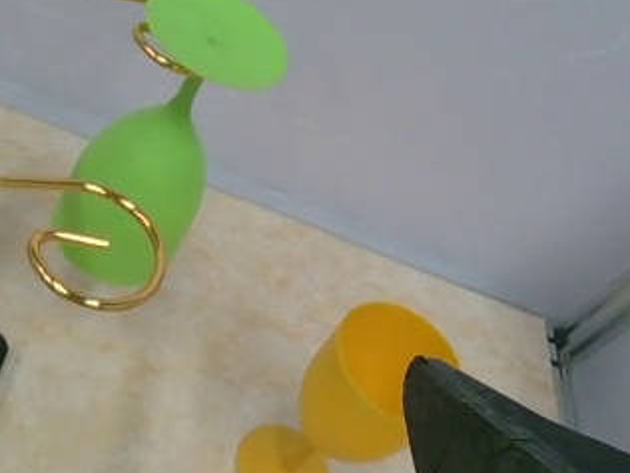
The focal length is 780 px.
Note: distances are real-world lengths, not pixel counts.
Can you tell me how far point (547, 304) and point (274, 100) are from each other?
1.191ft

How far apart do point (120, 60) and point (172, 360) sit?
272 mm

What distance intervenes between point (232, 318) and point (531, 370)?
0.30 meters

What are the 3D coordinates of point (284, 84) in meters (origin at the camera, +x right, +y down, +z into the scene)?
(-0.028, -0.130, 0.683)

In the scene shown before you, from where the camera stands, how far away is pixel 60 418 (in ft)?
1.70

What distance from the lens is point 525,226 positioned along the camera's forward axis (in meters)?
0.78

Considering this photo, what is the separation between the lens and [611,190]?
2.437ft

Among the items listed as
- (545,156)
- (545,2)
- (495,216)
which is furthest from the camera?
(495,216)

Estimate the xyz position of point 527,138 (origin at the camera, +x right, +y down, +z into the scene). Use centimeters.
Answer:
(17.9, -8.3, 70.8)

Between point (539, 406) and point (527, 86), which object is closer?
point (527, 86)

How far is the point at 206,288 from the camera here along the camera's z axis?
2.136ft

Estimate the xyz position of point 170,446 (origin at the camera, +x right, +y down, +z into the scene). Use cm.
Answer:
(-10.3, 14.9, 54.3)

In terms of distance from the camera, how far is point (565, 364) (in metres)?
0.83

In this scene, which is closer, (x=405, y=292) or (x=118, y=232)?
(x=118, y=232)

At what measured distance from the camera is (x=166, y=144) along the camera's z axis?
417 mm

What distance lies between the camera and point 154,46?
386mm

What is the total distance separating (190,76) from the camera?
38.3 cm

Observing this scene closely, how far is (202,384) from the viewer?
58.8 centimetres

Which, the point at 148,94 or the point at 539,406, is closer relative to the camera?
the point at 148,94

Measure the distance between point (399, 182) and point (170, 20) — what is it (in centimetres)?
40.7

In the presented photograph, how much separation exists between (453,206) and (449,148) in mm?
69

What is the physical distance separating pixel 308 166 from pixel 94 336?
27.0cm

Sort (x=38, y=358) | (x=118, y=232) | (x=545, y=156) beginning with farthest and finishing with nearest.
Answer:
(x=545, y=156) → (x=38, y=358) → (x=118, y=232)
